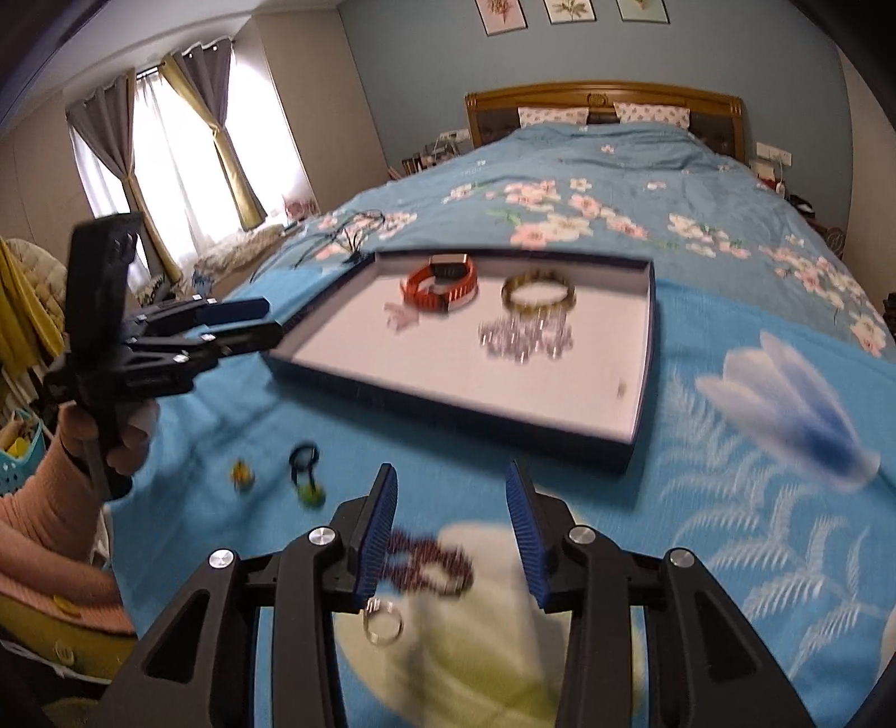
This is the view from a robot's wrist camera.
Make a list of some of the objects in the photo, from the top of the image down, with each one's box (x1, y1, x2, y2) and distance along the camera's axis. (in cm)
white patterned pillow: [518, 107, 589, 128], 154.8 cm
white shallow box: [267, 248, 655, 472], 18.7 cm
red smart watch: [402, 254, 478, 312], 32.7 cm
black hair tie: [289, 441, 325, 507], 20.9 cm
yellow hair clip: [230, 459, 255, 491], 19.9 cm
brown bead bracelet: [381, 530, 473, 597], 14.1 cm
silver ring: [363, 598, 403, 647], 13.3 cm

